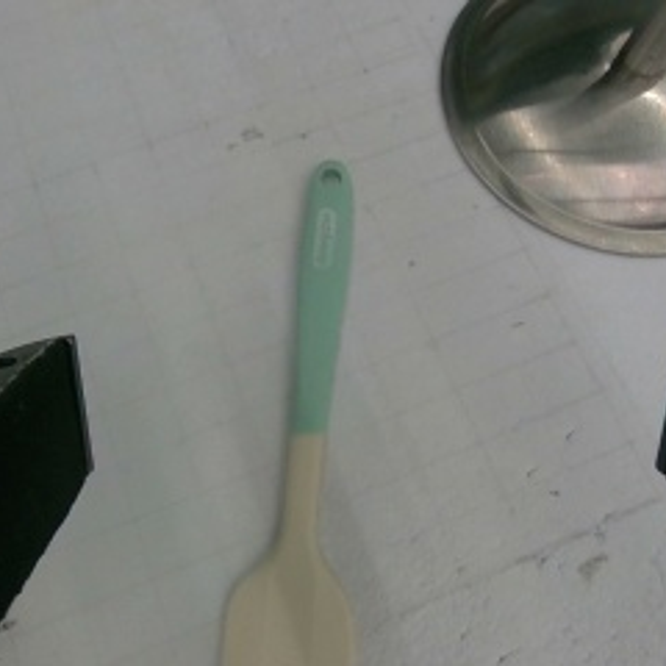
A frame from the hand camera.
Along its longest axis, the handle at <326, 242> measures 10.5 centimetres.
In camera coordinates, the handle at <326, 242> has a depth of 22.9 centimetres.
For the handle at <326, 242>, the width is 1.7 centimetres.
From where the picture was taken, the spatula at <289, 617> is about 19.2 centimetres away.
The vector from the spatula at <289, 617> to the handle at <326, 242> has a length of 13.1 centimetres.
